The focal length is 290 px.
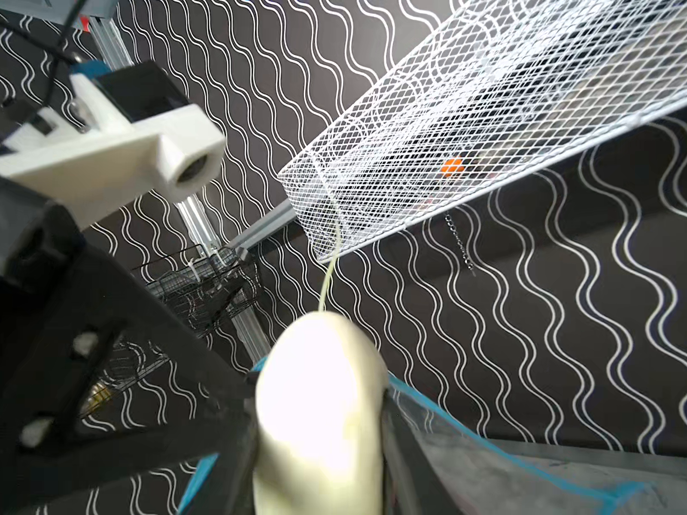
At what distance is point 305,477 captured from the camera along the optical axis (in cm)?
7.3

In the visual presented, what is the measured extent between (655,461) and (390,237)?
13.61 inches

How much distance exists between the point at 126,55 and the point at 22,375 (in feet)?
2.640

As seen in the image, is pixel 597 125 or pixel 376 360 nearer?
pixel 376 360

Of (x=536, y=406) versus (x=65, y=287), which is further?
(x=536, y=406)

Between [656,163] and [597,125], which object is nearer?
[597,125]

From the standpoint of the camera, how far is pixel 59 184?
0.086m

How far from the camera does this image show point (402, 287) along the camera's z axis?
0.444m

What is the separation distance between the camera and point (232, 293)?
20.33 inches

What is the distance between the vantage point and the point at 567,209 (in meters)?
0.314

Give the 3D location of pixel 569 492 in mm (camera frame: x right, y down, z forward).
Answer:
(224, 220, 318)

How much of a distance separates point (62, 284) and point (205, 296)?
45.9 cm

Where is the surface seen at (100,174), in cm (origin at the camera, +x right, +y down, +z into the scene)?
(-8.8, -2.8, 9.5)

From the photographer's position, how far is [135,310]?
0.086 metres

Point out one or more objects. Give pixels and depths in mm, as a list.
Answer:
- white radish [318, 401]: 78 mm

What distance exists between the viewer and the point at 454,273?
395 mm

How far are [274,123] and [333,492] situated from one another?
0.490m

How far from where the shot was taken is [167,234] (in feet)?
1.908
